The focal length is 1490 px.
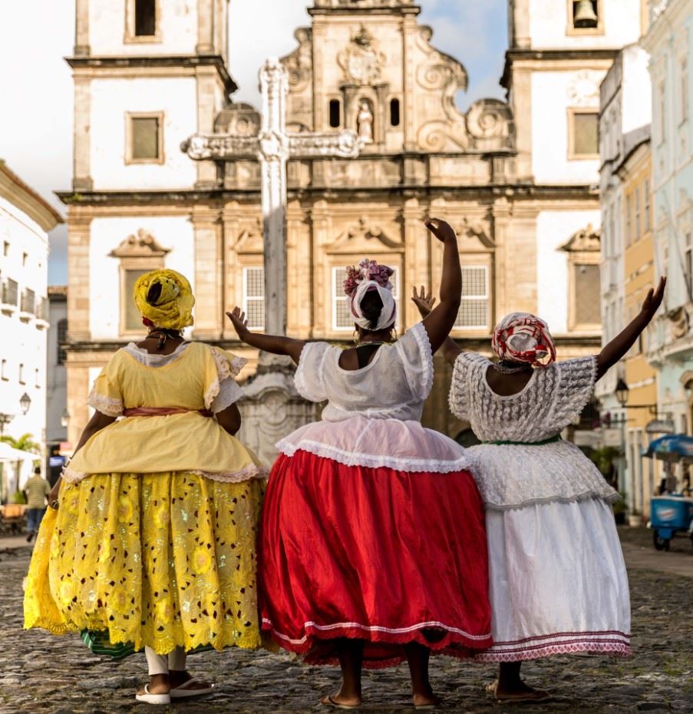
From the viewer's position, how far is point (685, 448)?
72.0ft

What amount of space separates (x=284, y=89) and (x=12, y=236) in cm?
2154

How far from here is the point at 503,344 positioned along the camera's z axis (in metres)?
6.28

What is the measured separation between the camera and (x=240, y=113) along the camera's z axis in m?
42.0

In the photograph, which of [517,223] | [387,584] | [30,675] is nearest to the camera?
[387,584]

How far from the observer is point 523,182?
41406 millimetres

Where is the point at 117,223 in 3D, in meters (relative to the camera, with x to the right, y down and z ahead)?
(-6.48, -3.79, 42.12)

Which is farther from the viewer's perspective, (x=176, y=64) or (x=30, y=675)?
(x=176, y=64)

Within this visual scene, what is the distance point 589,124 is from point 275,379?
69.6 feet

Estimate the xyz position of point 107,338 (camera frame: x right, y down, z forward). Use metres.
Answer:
(-6.73, -0.53, 41.94)

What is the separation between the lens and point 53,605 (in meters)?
6.18

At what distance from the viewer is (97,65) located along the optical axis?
4231cm

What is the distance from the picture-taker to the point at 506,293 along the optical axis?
41.2m

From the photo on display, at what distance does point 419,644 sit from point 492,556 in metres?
0.51

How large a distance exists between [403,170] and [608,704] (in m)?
36.1

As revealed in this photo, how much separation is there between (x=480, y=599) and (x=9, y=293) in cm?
3837

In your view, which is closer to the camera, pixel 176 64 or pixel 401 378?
pixel 401 378

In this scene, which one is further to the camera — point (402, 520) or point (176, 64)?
point (176, 64)

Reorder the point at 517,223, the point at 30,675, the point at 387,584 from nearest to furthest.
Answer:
1. the point at 387,584
2. the point at 30,675
3. the point at 517,223

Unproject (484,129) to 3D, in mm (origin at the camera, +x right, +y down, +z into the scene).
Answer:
(3880, -6391, 41781)

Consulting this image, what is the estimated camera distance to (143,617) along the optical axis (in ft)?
19.5

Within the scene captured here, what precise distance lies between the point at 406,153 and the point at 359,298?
117ft

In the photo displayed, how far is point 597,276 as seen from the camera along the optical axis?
41656mm
